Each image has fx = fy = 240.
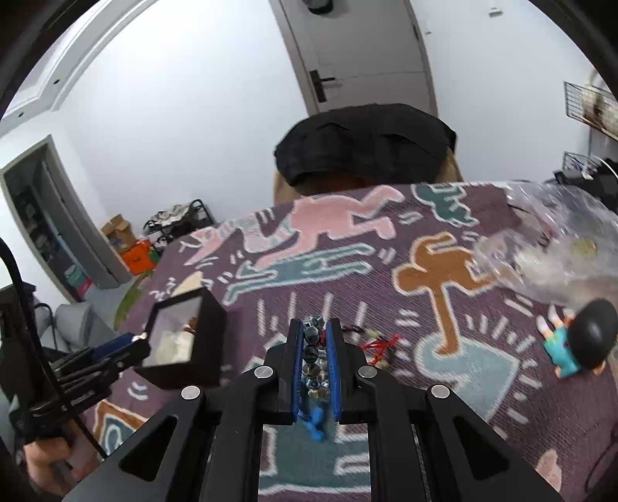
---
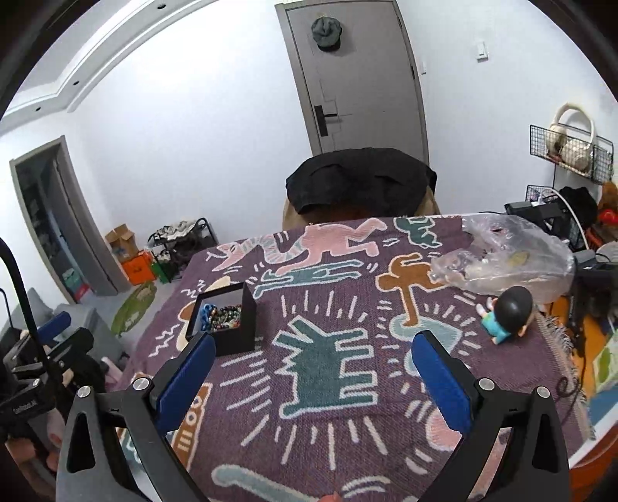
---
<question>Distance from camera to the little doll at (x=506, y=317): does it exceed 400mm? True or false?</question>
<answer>False</answer>
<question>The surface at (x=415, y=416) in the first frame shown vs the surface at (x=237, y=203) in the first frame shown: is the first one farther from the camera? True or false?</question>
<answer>False</answer>
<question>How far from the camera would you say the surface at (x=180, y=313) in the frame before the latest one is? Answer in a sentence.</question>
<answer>The depth of the surface at (x=180, y=313) in the frame before the latest one is 309mm.</answer>
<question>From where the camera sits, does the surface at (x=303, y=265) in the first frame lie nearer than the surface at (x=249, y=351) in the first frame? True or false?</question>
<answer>False</answer>
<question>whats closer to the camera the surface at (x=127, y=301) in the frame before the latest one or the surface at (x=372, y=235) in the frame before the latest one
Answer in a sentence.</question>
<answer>Measured from the camera, the closer of the surface at (x=127, y=301) in the frame before the latest one and the surface at (x=372, y=235) in the frame before the latest one is the surface at (x=372, y=235) in the frame before the latest one.</answer>
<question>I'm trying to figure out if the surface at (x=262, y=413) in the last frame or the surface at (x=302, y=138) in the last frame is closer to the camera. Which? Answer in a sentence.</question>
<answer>Of the surface at (x=262, y=413) in the last frame and the surface at (x=302, y=138) in the last frame, the lower depth value goes to the surface at (x=262, y=413) in the last frame.</answer>
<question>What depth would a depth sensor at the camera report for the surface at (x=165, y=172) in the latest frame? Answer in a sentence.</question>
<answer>The distance from the camera to the surface at (x=165, y=172) in the latest frame is 1682mm.</answer>
